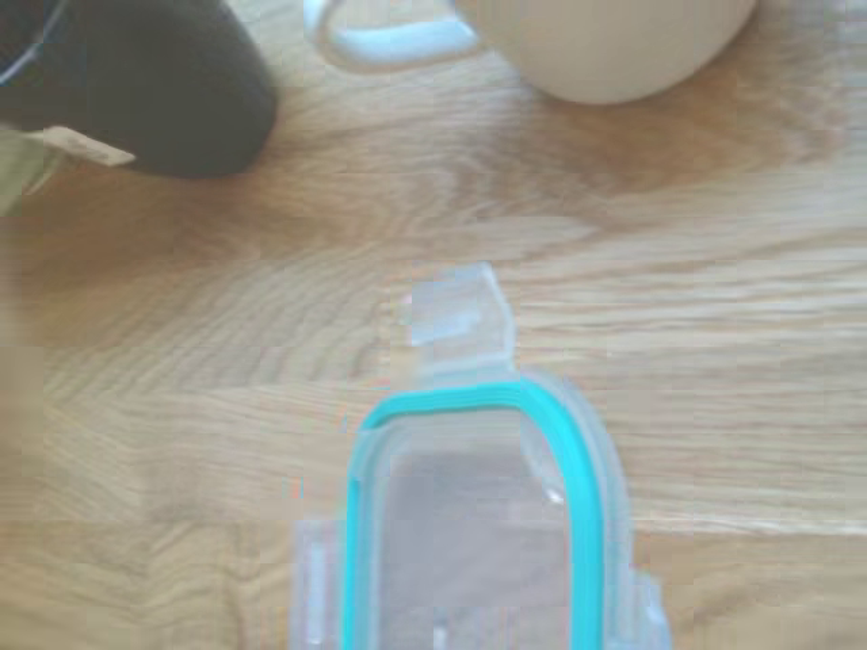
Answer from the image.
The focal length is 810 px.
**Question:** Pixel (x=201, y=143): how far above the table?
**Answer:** Approximately 1.1 in

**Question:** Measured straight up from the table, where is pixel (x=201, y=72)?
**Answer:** Approximately 1.8 in

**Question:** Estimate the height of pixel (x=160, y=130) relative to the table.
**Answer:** Approximately 1.8 in

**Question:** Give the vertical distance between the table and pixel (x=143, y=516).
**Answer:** Approximately 0.0 in

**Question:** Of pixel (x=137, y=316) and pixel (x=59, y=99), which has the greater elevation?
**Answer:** Pixel (x=59, y=99)

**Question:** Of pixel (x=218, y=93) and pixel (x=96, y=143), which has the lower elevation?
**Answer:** Pixel (x=218, y=93)

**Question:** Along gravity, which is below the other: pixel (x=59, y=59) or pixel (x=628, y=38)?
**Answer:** Pixel (x=628, y=38)

